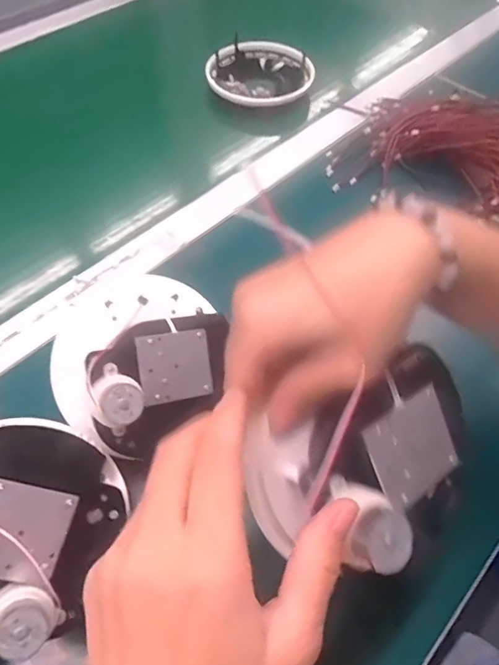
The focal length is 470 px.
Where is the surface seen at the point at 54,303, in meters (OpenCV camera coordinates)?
(-0.171, -0.025, 0.412)

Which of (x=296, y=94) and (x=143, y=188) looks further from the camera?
(x=143, y=188)

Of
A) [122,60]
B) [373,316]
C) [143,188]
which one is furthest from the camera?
[143,188]

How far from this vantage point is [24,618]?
9.18 inches

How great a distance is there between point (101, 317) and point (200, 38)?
0.892m

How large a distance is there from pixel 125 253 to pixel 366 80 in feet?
2.631

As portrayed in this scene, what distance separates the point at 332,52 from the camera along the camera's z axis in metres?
0.966

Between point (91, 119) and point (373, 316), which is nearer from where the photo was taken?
point (373, 316)

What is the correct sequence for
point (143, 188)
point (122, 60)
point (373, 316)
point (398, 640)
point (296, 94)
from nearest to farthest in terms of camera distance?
point (373, 316) → point (398, 640) → point (296, 94) → point (122, 60) → point (143, 188)

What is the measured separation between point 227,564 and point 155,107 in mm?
1136

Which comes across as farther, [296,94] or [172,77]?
[172,77]

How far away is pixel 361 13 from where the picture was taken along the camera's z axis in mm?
900

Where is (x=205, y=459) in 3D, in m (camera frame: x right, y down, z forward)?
(-0.016, 0.046, 0.169)

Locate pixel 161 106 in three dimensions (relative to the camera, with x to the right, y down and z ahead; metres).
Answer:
(-0.203, -0.523, 1.089)

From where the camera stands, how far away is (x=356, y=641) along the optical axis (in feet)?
1.091

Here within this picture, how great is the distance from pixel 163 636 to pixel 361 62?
1.082 metres

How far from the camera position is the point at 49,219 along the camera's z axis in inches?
47.89

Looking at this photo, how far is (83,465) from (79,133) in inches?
41.45

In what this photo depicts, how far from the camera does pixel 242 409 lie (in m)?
0.184

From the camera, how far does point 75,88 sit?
3.473 feet

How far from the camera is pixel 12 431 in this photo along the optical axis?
267 mm

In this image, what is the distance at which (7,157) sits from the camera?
3.631 ft

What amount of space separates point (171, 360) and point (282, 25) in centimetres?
91.0
